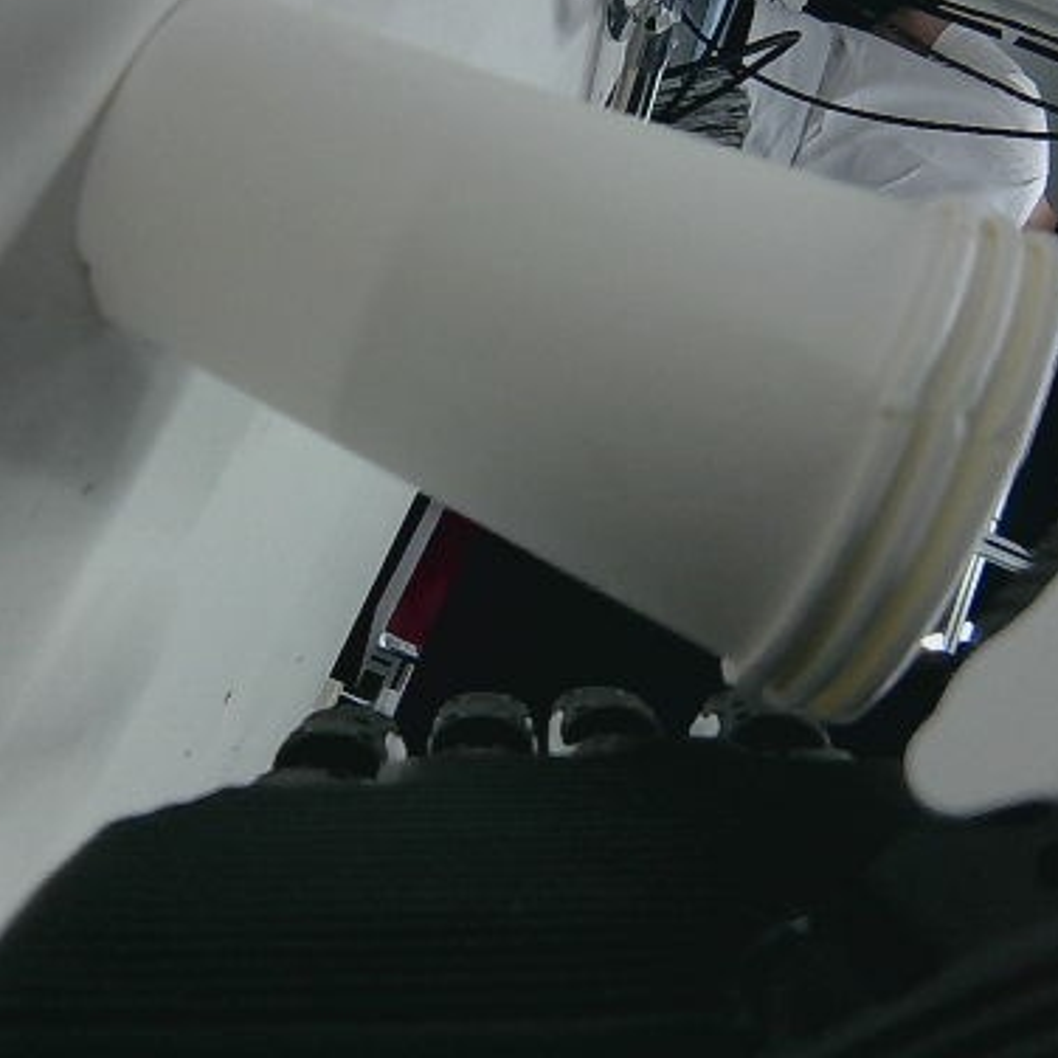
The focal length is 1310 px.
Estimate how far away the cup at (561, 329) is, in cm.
16.6
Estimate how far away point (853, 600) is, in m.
0.15
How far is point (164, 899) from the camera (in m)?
0.09
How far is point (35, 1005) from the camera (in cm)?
8.3
